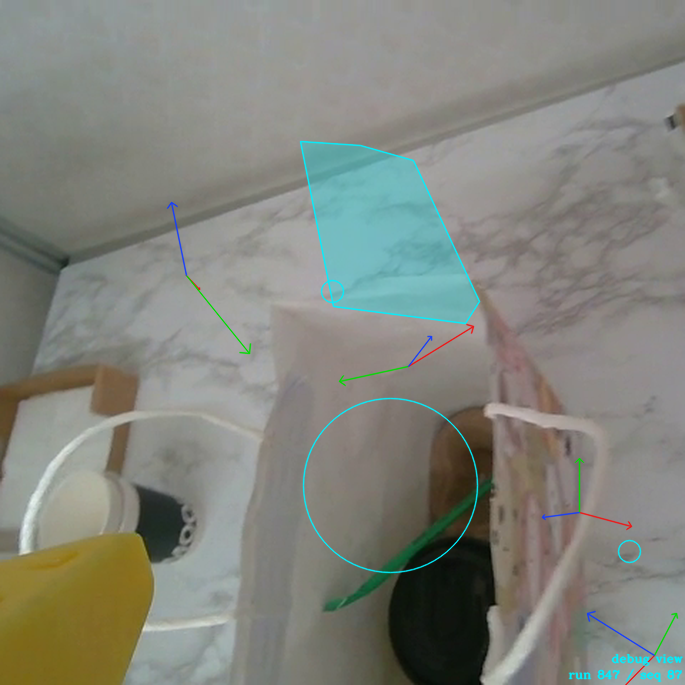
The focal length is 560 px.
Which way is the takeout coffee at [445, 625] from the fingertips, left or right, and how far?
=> 1.1 cm to the right.
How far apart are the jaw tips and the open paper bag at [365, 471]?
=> Around 28.2 cm.
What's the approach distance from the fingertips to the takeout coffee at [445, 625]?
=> Around 15.4 cm.
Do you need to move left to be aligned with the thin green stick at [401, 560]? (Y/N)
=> Y.
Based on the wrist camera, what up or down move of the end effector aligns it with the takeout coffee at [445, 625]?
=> 20.5 cm down.
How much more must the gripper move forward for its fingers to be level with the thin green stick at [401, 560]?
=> Around 18.5 cm.
